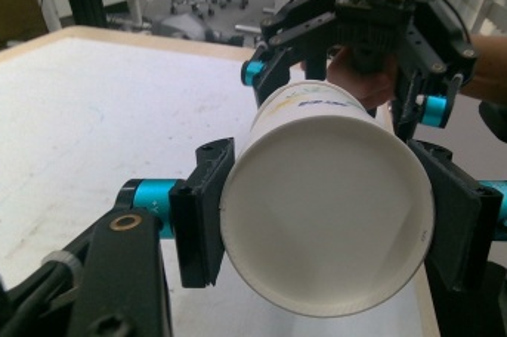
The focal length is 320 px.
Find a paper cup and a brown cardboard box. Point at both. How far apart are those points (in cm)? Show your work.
Paper cup: pixel (327, 207), depth ≈ 7.9 cm
Brown cardboard box: pixel (9, 11), depth ≈ 199.0 cm
Gap across the image ≈ 200.0 cm
Depth gap = 199.0 − 7.9 = 191.1 cm
Total distance = √(gap across the image² + depth gap²) = √(200.0² + 191.1²) = 276.6 cm
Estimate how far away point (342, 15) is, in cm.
20.2
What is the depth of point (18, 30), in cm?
206.6
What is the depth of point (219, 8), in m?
3.267
